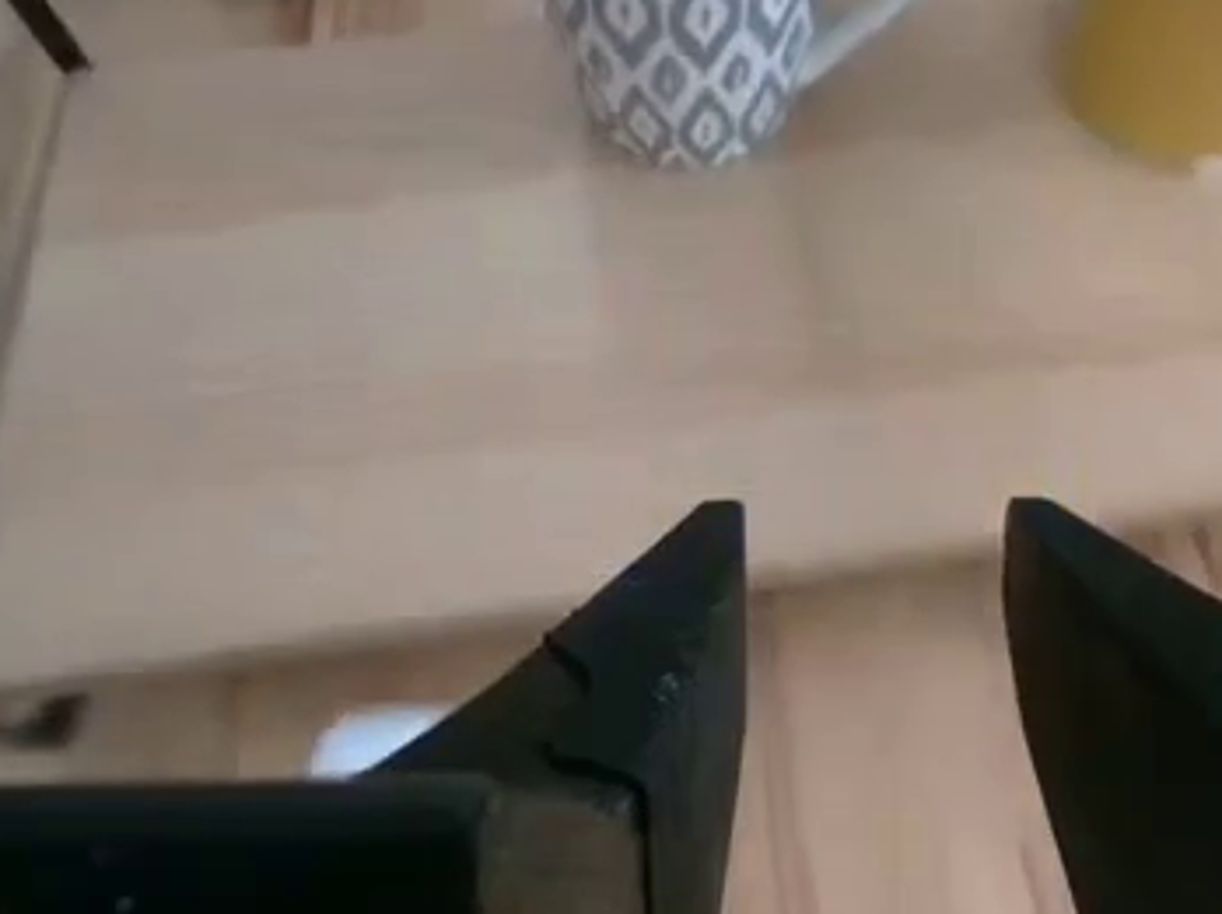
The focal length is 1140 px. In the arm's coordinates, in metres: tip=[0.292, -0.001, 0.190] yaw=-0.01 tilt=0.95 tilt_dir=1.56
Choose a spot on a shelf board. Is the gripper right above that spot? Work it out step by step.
Shelf board: pixel (688, 320)
Where the gripper would land: (826, 891)
Error right in the image: about -0.036 m
Error up in the image: about 0.134 m
Image right, in the arm's axes = (cos(yaw), sin(yaw)) = (cos(-0.01), sin(-0.01)) = (1.000, -0.010)
Image up, in the arm's axes = (-sin(yaw), cos(yaw)) = (0.010, 1.000)
Move = error right * image right + error up * image up = -0.036 * (1.000, -0.010) + 0.134 * (0.010, 1.000) = (-0.035, 0.134) m
Target = tip + move = (0.292, -0.001) + (-0.035, 0.134) = (0.257, 0.133) m
Length of the move = sqrt((-0.035)^2 + 0.134^2) = 0.138 m
Lined up (within 0.02 m)? 0.138 >= 0.02, so no
